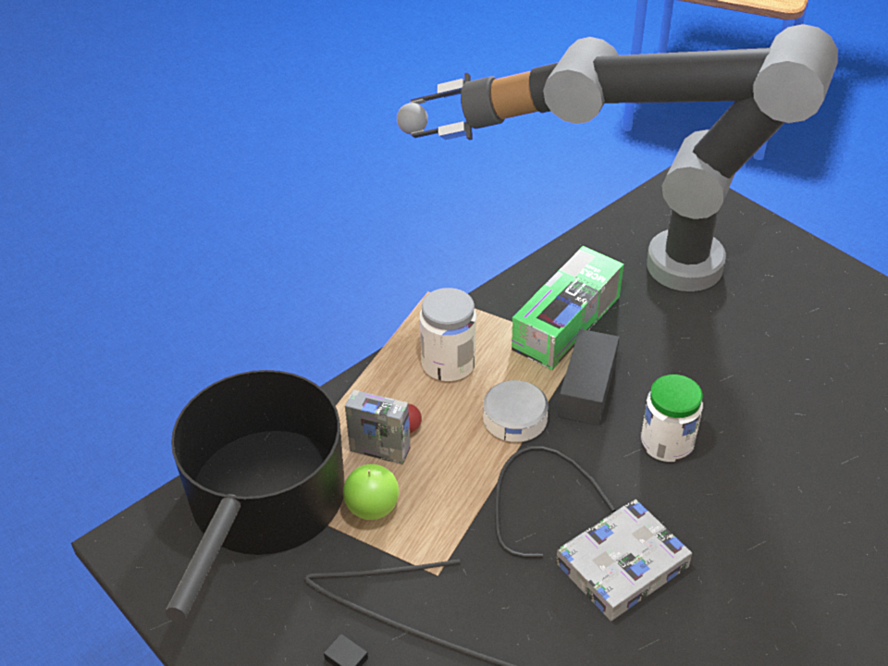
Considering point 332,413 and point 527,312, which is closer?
point 332,413

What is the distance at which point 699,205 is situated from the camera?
1581 millimetres

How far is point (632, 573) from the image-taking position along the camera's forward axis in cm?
130.9

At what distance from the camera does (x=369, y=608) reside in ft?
4.313

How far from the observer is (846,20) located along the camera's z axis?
370.8cm

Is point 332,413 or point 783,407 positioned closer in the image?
point 332,413

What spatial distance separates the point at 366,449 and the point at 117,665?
36.89 inches

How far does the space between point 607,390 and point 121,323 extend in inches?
62.12

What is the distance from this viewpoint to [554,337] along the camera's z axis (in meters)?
1.530

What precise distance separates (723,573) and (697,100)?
24.39 inches

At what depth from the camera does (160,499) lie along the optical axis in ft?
4.687

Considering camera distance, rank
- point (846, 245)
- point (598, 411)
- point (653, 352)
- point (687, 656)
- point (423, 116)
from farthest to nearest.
point (846, 245) > point (423, 116) > point (653, 352) > point (598, 411) > point (687, 656)

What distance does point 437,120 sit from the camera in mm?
3334

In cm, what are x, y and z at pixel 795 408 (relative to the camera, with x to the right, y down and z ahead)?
(47.0, 10.1, 152.3)

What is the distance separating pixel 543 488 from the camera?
4.702 feet

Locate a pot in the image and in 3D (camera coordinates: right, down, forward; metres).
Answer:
[256,457], at (-0.241, 0.160, 1.468)

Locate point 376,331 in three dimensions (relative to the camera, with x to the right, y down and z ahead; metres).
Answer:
(-0.160, -0.003, 2.715)

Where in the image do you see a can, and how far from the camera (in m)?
(515, 411), 1.478 m

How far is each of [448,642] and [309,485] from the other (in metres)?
0.237
